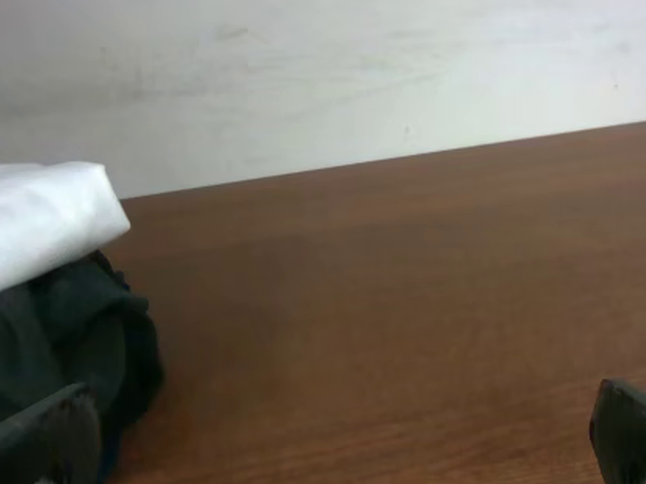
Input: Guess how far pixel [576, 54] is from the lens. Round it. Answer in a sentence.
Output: That's 23 inches.
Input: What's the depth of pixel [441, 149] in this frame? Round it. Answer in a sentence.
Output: It's roughly 25 inches from the lens.
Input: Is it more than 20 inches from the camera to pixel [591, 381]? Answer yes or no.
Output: No.
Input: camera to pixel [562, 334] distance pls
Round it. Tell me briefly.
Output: Roughly 13 inches from the viewpoint.
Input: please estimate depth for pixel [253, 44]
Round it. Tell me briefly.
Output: Approximately 22 inches.
